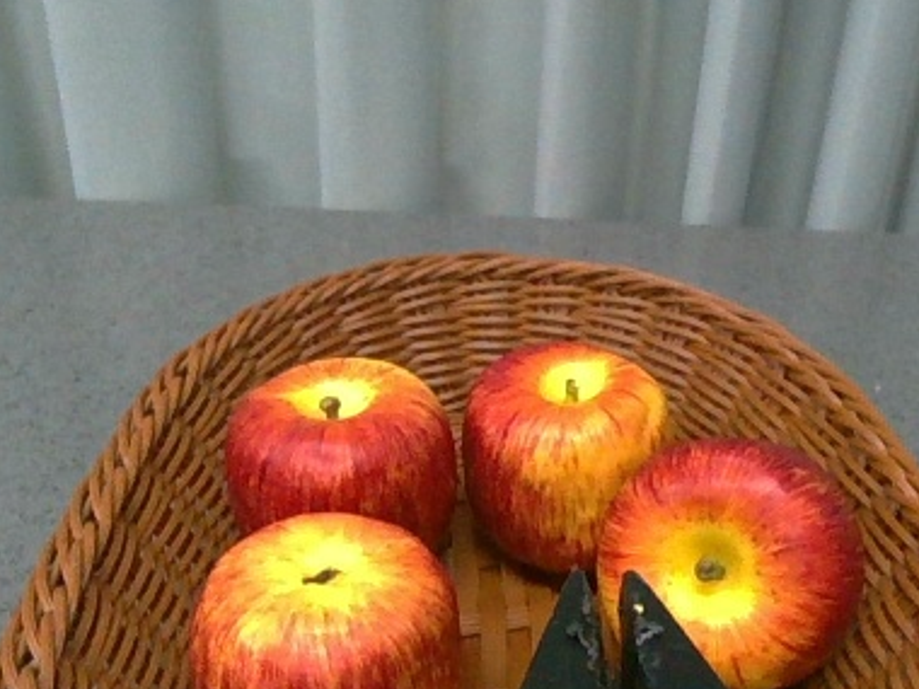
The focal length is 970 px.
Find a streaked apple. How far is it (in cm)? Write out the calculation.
Location: (736, 528)
Endpoints: (620, 493), (855, 617)
Apparent size = √((855 − 620)² + (617 − 493)²) = 266 px
Actual size ≈ 6.7 cm
Depth = focal length × actual size ÷ apparent size = 970 × 6.7 ÷ 266 = 24.4 cm
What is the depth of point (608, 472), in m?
0.292
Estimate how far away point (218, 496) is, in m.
0.321
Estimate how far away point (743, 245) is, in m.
0.619
